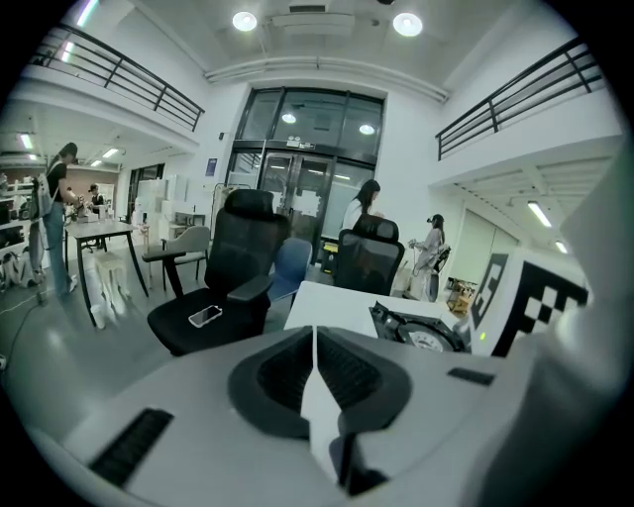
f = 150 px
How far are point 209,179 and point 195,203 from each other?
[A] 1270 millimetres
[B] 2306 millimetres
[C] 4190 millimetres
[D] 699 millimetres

[D] 699 millimetres

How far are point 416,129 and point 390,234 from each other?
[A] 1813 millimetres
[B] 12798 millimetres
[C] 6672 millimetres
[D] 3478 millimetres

[D] 3478 millimetres

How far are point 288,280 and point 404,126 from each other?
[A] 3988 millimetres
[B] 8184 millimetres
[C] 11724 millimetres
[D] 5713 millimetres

[A] 3988 millimetres

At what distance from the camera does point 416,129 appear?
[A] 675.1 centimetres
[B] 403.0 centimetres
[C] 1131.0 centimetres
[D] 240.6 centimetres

[D] 240.6 centimetres

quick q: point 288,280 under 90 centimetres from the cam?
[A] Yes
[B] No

[B] No

